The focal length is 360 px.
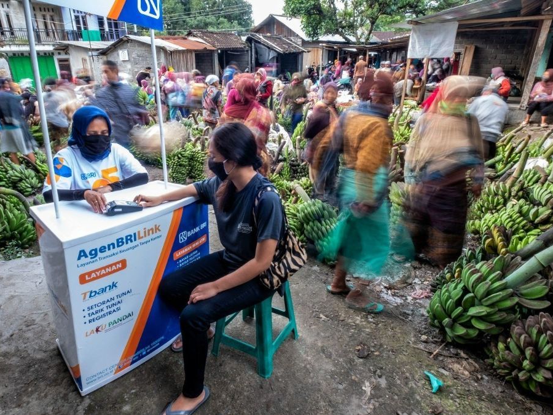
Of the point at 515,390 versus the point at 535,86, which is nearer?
the point at 515,390

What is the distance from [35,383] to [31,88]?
47.7 feet

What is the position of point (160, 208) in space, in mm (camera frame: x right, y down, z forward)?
(-693, 4, 2153)

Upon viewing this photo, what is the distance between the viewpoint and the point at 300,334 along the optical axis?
2.78 metres

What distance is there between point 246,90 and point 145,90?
32.0ft

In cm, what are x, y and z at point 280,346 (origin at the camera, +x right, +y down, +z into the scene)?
(3, 102, 263)

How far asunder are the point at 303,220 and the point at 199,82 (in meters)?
9.73

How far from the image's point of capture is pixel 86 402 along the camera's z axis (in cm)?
209

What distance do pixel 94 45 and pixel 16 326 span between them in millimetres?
24745

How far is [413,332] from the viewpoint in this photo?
2.93 meters

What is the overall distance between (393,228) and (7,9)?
94.4ft

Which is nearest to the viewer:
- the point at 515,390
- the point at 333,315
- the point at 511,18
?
the point at 515,390

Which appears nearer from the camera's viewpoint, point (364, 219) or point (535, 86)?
point (364, 219)

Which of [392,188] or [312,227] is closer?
[312,227]

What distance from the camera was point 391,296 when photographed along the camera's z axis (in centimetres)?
357

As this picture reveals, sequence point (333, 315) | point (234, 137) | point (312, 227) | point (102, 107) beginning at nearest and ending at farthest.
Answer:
1. point (234, 137)
2. point (333, 315)
3. point (312, 227)
4. point (102, 107)

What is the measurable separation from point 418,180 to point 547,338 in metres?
1.63

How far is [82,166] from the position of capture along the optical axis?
250 cm

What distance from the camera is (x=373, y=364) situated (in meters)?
2.53

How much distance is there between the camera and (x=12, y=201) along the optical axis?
4.81 m

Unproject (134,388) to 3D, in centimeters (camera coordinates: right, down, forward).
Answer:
(-87, 111, 221)

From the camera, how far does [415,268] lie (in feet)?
13.6

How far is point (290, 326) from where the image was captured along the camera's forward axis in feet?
8.67
